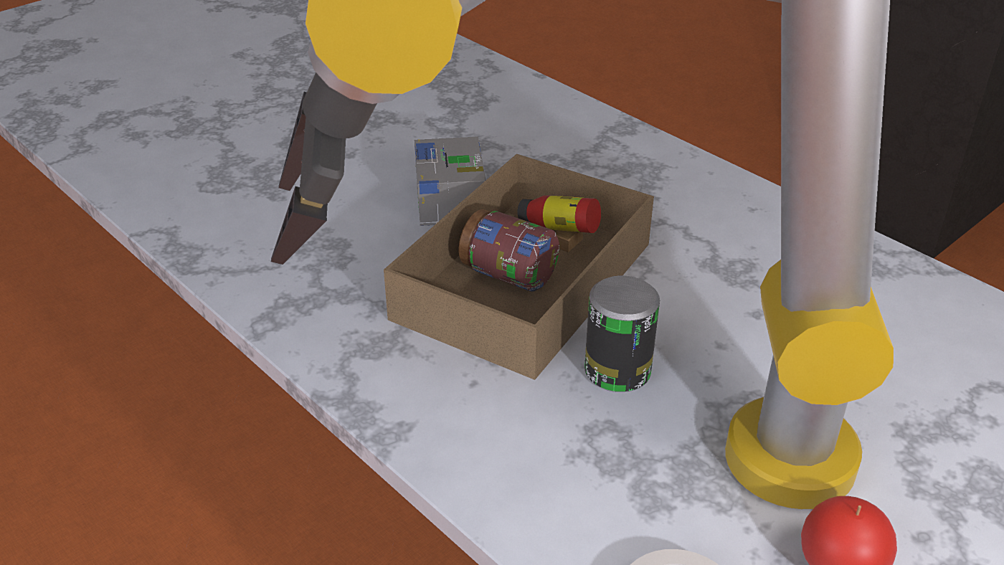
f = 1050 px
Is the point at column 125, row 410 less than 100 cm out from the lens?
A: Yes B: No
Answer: B
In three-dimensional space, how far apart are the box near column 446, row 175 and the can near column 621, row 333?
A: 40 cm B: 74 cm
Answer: A
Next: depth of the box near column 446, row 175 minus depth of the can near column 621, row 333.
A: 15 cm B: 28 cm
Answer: B
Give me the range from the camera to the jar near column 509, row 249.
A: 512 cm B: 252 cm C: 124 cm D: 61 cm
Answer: C
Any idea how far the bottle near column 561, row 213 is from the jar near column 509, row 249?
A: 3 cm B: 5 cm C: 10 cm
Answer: C
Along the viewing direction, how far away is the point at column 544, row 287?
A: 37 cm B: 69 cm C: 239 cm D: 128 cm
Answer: D
